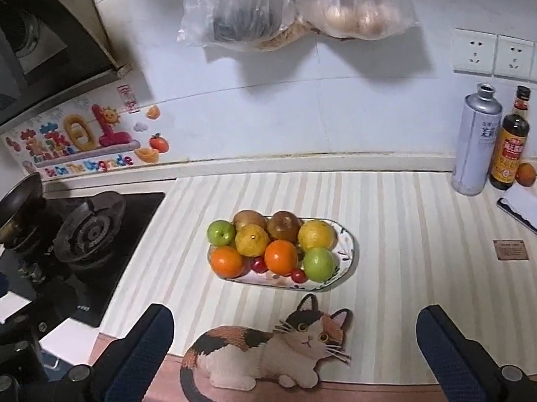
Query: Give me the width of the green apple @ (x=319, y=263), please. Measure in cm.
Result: roughly 5.3 cm
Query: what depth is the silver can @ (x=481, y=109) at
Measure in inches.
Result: 18.4 in or so.
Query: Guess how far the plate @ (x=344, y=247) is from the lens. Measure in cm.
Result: Around 55.6 cm.
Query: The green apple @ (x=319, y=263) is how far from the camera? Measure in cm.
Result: I'd say 49.8 cm.
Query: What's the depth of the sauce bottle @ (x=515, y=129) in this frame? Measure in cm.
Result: Depth: 49.0 cm.
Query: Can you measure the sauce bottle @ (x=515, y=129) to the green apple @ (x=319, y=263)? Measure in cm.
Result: My estimate is 47.8 cm.
